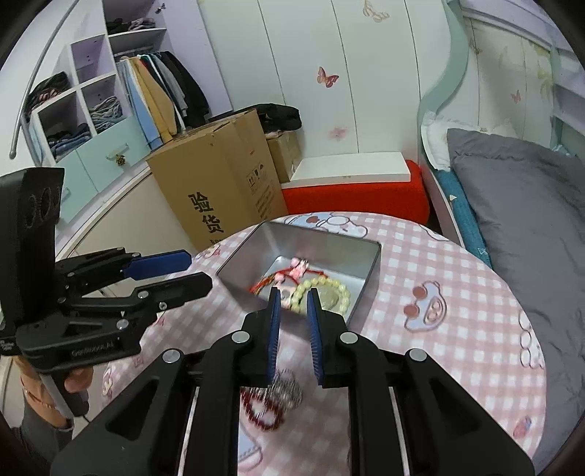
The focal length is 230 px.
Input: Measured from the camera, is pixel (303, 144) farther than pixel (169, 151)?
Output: Yes.
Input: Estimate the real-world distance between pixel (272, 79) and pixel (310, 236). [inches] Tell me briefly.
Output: About 49.1 in.
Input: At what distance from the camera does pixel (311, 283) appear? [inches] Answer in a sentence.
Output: It's roughly 10.1 in from the lens.
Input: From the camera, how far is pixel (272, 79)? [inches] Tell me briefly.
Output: About 42.4 in from the camera.
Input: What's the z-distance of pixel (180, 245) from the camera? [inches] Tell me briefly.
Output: Roughly 42.0 in from the viewpoint.
